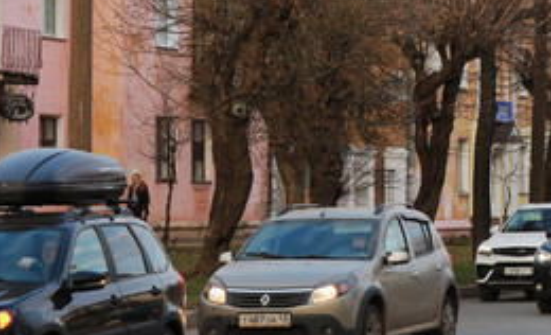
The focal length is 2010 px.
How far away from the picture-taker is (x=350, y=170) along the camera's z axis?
52126 mm

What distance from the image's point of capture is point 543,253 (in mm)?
31066

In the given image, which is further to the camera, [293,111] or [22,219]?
[293,111]

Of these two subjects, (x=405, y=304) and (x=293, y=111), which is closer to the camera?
(x=405, y=304)

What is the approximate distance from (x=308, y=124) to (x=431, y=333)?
45.0 feet

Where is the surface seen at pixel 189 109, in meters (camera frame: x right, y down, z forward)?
(-2.06, -1.40, 48.44)

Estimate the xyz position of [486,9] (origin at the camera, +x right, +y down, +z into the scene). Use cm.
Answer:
(415, -311, 3945)

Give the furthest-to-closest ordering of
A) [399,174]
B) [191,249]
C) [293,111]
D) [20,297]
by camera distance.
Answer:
[399,174] → [191,249] → [293,111] → [20,297]

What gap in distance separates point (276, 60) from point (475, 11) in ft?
23.2

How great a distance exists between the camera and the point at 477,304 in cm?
3550

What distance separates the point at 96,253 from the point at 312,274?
441 cm

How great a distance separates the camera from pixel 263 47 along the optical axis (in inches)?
1292

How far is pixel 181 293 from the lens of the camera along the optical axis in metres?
17.7

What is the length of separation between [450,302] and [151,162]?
2901 centimetres

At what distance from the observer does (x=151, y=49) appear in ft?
160

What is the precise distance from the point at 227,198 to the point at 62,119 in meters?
15.1

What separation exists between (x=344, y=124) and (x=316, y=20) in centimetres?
450

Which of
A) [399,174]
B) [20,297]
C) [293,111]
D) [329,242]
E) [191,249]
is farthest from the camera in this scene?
[399,174]

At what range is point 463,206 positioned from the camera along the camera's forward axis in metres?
67.5

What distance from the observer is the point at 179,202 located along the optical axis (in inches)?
2054

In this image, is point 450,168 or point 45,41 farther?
point 450,168

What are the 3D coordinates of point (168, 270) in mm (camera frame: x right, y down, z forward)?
(-930, 895, 17568)

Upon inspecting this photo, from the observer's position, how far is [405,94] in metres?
41.9
